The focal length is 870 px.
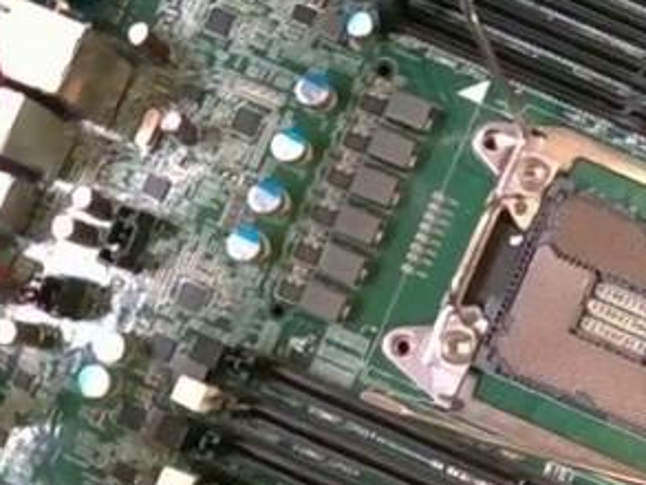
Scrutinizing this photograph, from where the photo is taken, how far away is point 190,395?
204 mm

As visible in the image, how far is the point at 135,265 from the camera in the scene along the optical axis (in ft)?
0.757

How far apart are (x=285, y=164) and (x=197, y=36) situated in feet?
0.133

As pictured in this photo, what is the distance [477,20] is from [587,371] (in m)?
0.092

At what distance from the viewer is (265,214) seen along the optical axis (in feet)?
0.743

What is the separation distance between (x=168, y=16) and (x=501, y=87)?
8.7 cm

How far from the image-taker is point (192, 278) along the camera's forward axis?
0.228 metres

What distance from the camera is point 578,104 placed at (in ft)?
0.703

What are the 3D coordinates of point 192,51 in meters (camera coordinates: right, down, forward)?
(-0.032, -0.048, 0.236)

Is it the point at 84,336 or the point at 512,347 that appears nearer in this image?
the point at 512,347

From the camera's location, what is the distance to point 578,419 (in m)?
0.207

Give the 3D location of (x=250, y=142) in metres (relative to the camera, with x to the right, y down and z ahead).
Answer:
(-0.017, -0.025, 0.230)

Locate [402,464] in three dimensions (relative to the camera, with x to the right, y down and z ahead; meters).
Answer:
(0.019, 0.055, 0.211)

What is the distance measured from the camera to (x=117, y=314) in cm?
23.0

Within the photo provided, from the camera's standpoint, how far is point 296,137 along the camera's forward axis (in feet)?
0.719

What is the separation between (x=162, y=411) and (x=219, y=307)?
0.097 ft

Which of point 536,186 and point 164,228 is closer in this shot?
point 536,186

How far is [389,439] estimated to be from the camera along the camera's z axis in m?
0.212

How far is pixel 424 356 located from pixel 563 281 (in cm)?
3.9

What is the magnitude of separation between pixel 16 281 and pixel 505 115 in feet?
0.429
